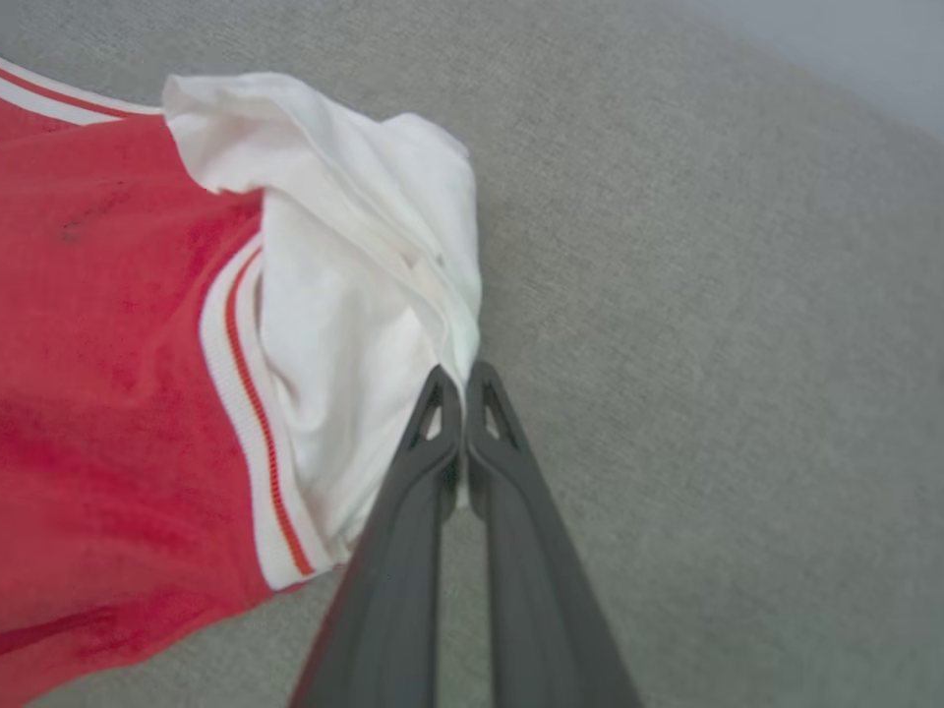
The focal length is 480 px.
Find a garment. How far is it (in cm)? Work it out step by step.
Position in the image: (137, 350)
Opposite edges: (154, 108), (154, 652)
Size in pixels = 652 - 108 = 544 px
Actual size ~ 20.2 cm
Depth = focal length * actual size / size in pixels = 480 * 20.2 / 544 = 17.8 cm
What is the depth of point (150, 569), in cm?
15.2
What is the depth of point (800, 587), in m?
0.17
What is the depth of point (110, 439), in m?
0.16
